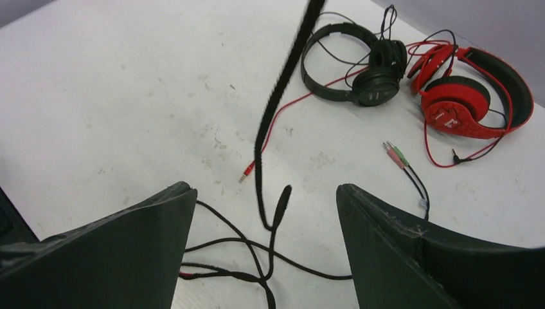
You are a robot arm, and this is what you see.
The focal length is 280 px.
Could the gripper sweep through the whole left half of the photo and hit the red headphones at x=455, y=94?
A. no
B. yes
A.
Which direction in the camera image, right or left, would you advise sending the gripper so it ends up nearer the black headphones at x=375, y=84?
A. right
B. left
A.
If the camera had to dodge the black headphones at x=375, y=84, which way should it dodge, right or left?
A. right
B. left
B.
